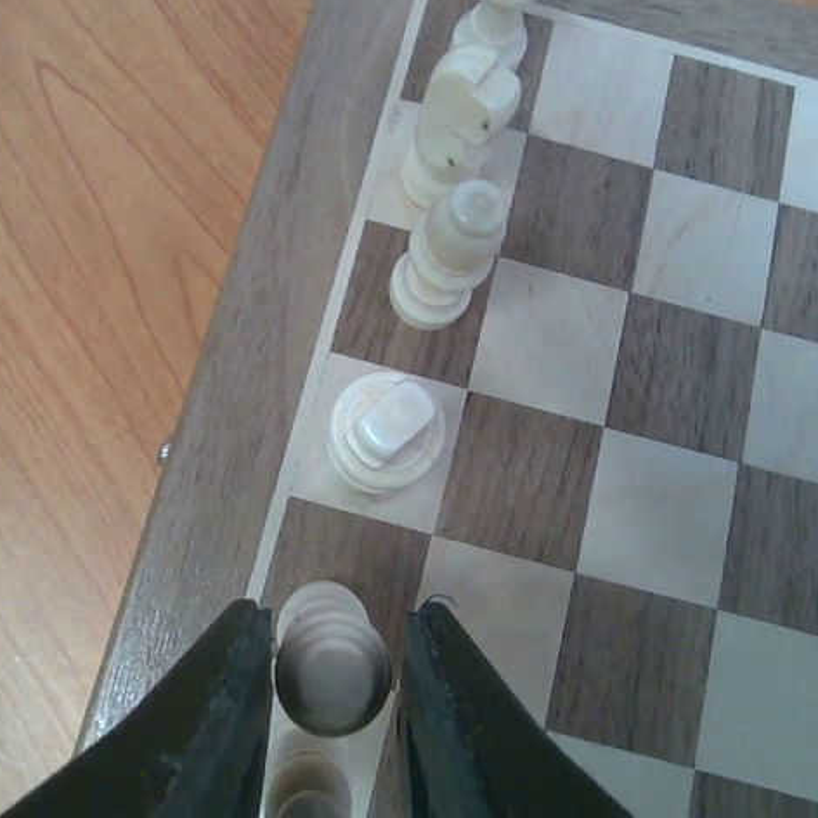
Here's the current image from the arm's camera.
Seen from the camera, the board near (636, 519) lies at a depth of five inches.
